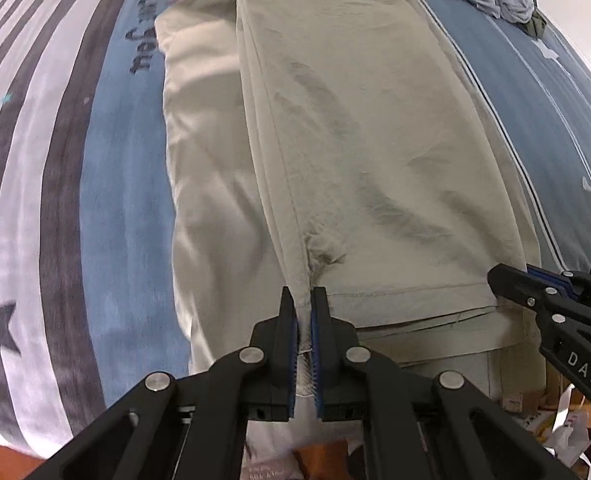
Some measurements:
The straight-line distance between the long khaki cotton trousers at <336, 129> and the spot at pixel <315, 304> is 0.09 metres.
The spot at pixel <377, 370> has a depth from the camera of 0.07 metres.
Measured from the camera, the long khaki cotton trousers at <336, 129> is 0.15 metres away.
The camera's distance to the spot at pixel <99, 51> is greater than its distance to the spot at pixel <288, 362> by 0.13 metres.
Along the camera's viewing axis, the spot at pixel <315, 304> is 0.11 metres out.
